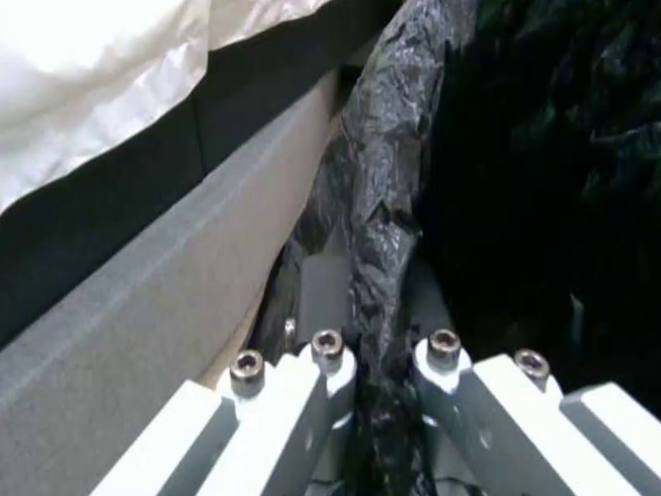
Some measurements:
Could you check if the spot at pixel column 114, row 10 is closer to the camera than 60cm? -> Yes.
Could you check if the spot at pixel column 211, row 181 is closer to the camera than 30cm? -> No.
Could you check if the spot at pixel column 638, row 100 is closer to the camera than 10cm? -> No.
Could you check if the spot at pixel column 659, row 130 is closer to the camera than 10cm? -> No.
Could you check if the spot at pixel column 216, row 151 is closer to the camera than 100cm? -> Yes.
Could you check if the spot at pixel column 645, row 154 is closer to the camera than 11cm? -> No.
